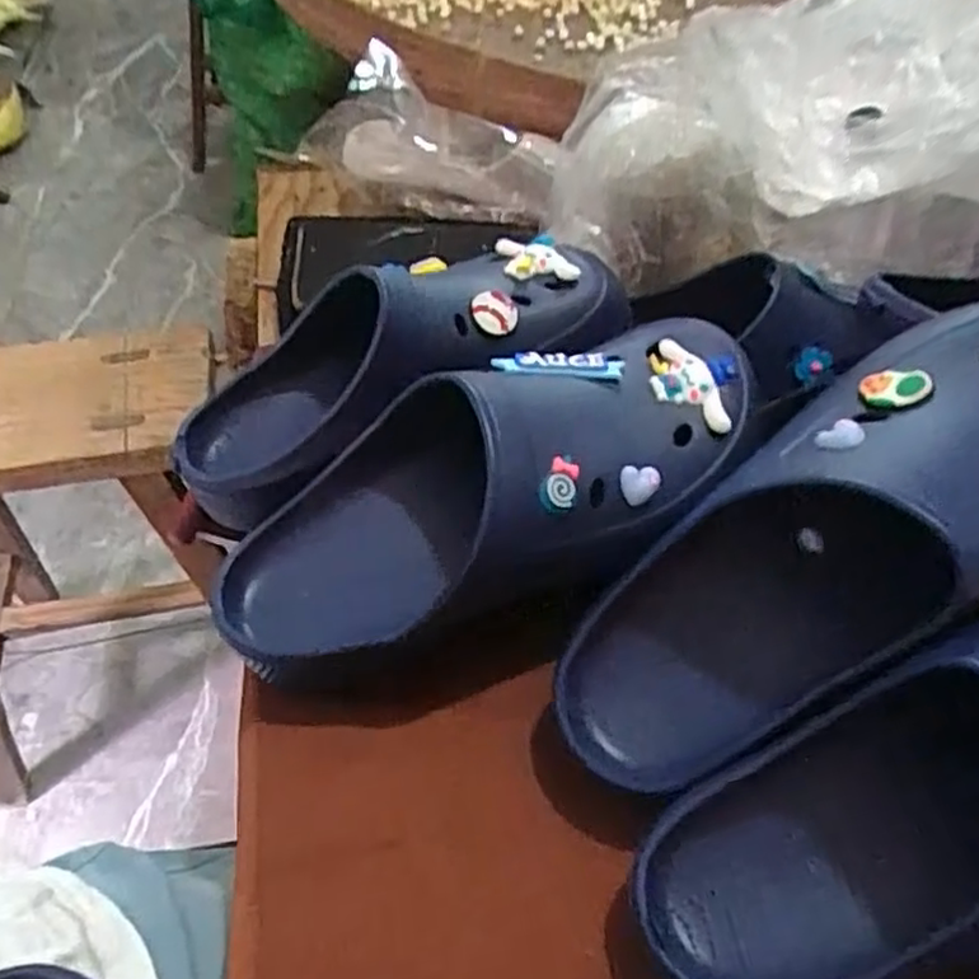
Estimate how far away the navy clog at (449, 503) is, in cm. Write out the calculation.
Edge pixels: (210, 605), (753, 390)
True span ≈ 28.3 cm
Apparent span = √((753 − 210)² + (605 − 390)²) = 584 px
Focal length ≈ 830 px
Distance from the camera = focal length × true span / apparent span = 830 × 28.3 / 584 = 40.2 cm
